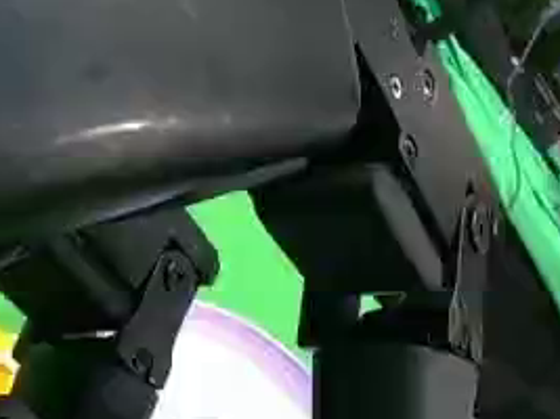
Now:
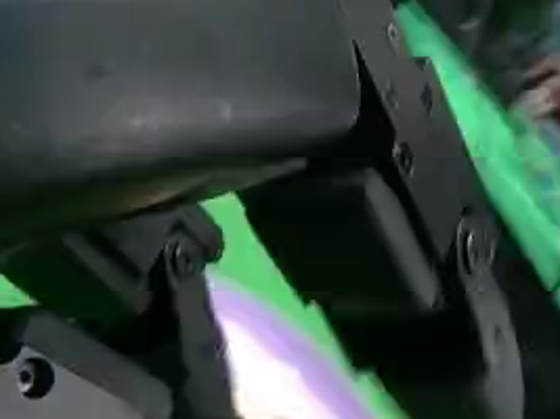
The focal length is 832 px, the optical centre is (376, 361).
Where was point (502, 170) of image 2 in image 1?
[534, 210]
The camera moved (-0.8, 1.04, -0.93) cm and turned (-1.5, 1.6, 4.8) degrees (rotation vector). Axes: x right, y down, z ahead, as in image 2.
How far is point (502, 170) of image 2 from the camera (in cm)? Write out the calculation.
Same point in image 1: (534, 210)
Lens distortion: small
Without the rotation = (534, 210) rotated by (1.5, -1.6, -4.8) degrees = (497, 176)
Shift in y = 176 - 170 = 6 px, too small to triangulate
Depth ≈ 106.5 cm
